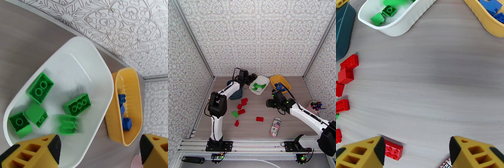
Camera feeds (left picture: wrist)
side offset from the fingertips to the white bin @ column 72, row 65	left by 6 cm
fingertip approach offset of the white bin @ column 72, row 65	21 cm
